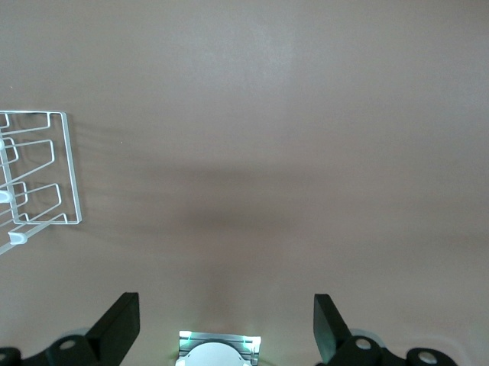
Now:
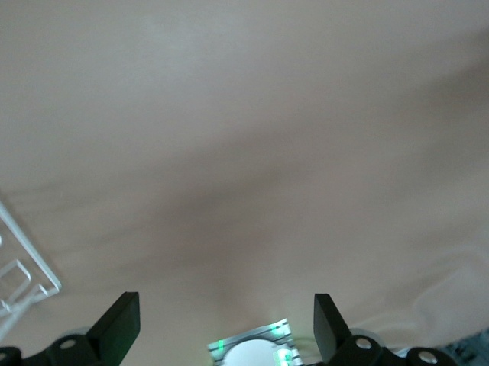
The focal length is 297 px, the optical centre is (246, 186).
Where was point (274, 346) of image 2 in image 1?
[241, 358]
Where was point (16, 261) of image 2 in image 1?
[55, 184]
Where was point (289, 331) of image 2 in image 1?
[257, 350]
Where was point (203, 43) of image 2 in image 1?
[298, 67]
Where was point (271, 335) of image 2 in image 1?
[240, 347]
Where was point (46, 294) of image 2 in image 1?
[66, 223]
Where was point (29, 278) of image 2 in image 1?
[59, 203]
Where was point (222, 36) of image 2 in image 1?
[316, 68]
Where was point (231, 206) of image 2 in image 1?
[259, 213]
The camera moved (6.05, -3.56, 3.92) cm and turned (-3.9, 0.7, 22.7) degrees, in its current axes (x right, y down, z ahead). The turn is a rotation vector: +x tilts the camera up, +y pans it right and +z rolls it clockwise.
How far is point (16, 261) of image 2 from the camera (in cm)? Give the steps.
Same point in image 1: (55, 184)
Lens distortion: small
Without the rotation = (55, 184) rotated by (3.9, -0.7, -22.7) degrees = (61, 239)
Parallax in x = 61 - 16 = 45 px
Pixels from centre = 61 - 246 = -185 px
Depth = (focal length * move right - pixels from centre * move ahead) / parallax = (297 * 6.05 - (-185) * 3.92) / 45 = (1796.85 - (-725.2)) / 45 = 2522.05 / 45 = 56.0 cm
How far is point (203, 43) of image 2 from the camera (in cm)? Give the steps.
Same point in image 1: (298, 67)
Lens distortion: small
Without the rotation = (298, 67) rotated by (3.9, -0.7, -22.7) degrees = (240, 33)
Parallax in x = 240 - 203 = 37 px
Pixels from centre = 240 - 246 = -6 px
Depth = (focal length * move right - pixels from centre * move ahead) / parallax = (297 * 6.05 - (-6) * 3.92) / 37 = (1796.85 - (-23.52)) / 37 = 1820.37 / 37 = 49.2 cm
